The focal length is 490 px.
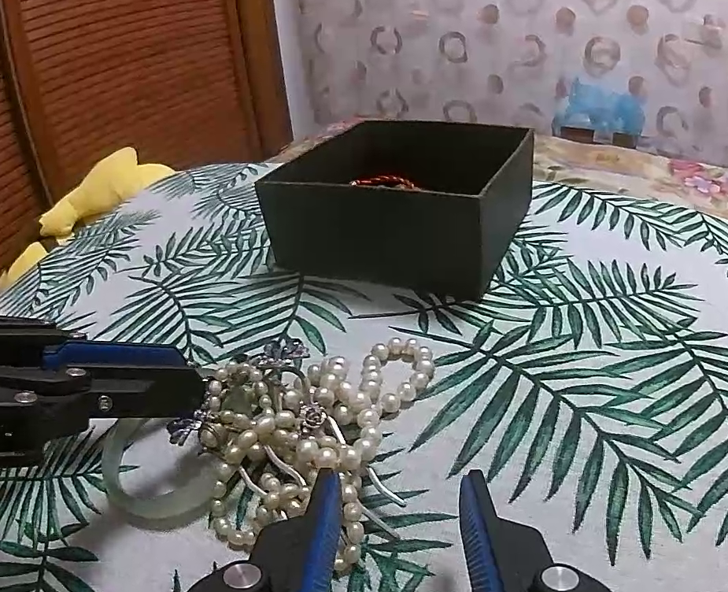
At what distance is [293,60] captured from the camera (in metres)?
2.303

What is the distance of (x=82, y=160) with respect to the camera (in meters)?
0.931

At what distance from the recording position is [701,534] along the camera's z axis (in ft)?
0.381

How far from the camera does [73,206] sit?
0.685 meters

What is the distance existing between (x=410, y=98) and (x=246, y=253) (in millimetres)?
2087

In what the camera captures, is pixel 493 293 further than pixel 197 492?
Yes

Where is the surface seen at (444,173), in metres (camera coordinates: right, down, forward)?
(0.055, -0.087, 0.333)

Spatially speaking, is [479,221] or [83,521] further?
[479,221]

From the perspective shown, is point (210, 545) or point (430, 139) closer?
point (210, 545)

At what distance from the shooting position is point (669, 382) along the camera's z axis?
0.568ft

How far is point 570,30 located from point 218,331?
2.074m

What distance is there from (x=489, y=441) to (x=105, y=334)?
23.1 centimetres

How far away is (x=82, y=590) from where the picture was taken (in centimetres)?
13.1

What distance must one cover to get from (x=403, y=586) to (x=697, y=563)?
0.096 metres

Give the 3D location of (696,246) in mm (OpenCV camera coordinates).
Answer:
(213, -40, 261)

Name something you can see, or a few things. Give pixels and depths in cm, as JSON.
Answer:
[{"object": "yellow plush toy", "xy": [87, 204], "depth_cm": 69.7}, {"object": "pearls", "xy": [317, 417], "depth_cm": 16.3}]

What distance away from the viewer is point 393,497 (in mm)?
153

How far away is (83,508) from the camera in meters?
0.163
